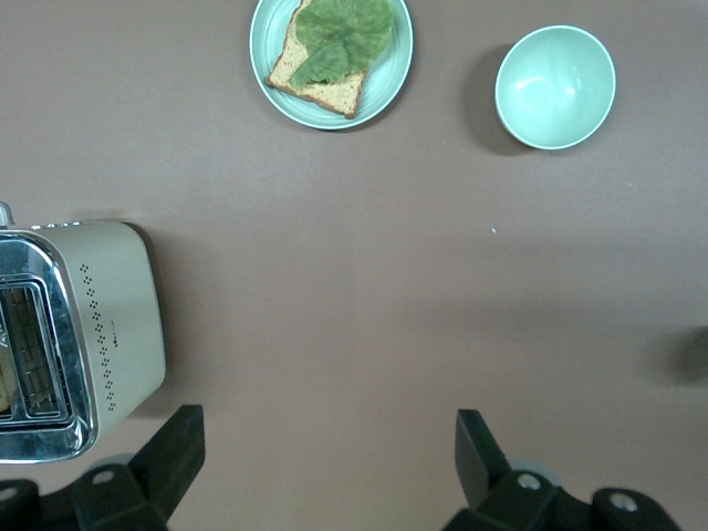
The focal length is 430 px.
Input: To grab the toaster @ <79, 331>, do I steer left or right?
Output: The side of the gripper that the toaster @ <79, 331> is on is the left.
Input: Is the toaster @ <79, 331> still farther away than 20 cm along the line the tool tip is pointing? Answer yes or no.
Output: Yes.
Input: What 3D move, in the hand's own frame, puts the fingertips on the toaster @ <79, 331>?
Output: The hand-frame displacement from the fingertips to the toaster @ <79, 331> is 27.8 cm left, 2.5 cm down and 27.3 cm forward.
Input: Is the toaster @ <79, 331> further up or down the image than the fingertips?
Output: The toaster @ <79, 331> is further up in the image.
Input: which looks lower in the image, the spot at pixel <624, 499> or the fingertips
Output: In the image, the spot at pixel <624, 499> appears lower than the fingertips.
